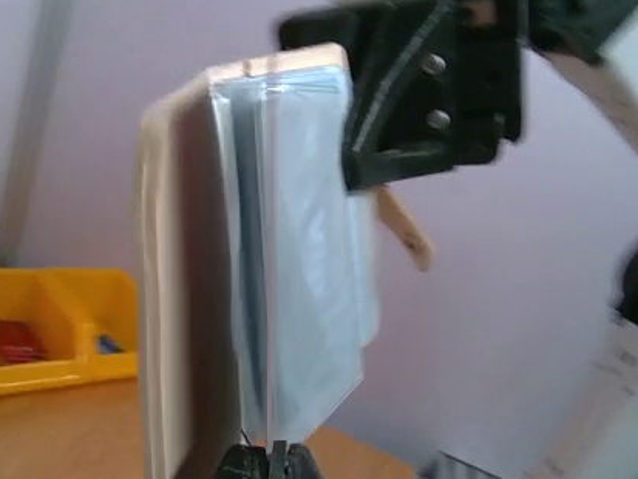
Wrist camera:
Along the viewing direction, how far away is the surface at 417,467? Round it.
34 inches

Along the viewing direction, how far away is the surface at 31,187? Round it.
35 inches

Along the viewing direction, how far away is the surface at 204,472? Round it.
5 inches

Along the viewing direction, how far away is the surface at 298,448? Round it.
3 inches

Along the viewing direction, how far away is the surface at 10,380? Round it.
24 inches

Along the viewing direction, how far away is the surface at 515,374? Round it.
32 inches

